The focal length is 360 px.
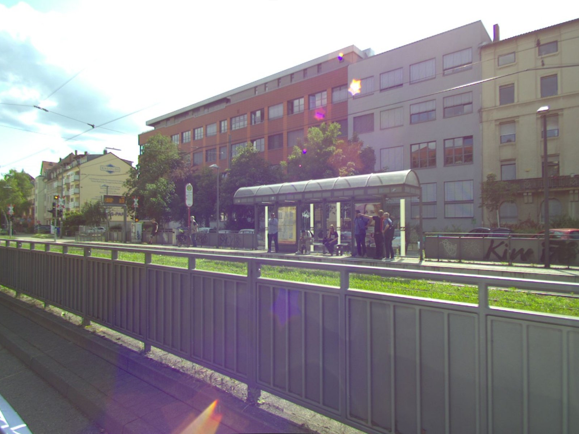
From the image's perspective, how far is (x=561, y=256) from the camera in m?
10.7

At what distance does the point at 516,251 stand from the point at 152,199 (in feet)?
110

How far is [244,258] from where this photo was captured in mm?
15365

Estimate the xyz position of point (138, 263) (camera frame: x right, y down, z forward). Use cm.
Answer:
(-635, 191, 1492)

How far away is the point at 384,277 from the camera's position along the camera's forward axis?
1100 cm

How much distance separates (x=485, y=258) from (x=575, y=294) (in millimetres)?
3760

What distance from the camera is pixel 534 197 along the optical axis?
105 ft

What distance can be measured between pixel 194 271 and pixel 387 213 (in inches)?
268

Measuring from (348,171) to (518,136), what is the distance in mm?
17227

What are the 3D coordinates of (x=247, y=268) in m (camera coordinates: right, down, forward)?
(-1.55, 1.82, 13.17)

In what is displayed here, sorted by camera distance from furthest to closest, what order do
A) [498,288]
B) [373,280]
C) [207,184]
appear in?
1. [207,184]
2. [373,280]
3. [498,288]

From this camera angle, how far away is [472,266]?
1058 centimetres

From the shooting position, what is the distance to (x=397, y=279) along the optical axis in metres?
10.7

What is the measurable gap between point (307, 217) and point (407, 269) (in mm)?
6253

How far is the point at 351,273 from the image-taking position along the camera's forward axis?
11853mm

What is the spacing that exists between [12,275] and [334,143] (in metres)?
29.6

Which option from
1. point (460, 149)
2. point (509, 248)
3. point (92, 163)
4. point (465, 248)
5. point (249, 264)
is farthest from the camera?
point (92, 163)

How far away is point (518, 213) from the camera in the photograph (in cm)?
3295

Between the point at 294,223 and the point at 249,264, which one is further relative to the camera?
the point at 294,223

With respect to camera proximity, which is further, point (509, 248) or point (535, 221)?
point (535, 221)

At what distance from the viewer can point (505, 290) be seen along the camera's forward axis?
8.56 metres

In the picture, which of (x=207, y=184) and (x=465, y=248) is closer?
(x=465, y=248)

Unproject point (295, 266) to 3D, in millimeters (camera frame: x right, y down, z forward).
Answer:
(208, 1816, 13605)
